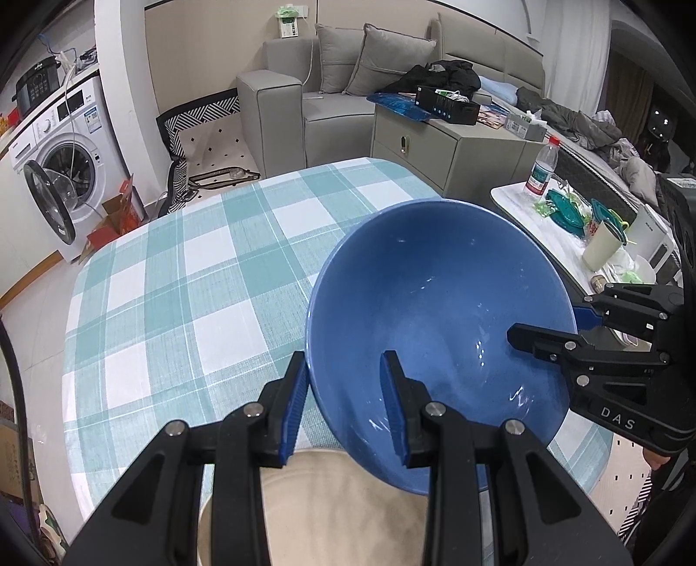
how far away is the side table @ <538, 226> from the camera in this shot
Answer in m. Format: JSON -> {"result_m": 0.567}
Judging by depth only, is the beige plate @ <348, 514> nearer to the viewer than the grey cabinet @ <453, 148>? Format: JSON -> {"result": true}
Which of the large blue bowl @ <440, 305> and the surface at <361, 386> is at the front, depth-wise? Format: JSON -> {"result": "surface at <361, 386>"}
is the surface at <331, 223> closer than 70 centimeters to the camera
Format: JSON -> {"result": true}
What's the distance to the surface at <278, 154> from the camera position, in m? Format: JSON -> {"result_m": 0.994}
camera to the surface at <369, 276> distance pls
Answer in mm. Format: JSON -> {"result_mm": 171}
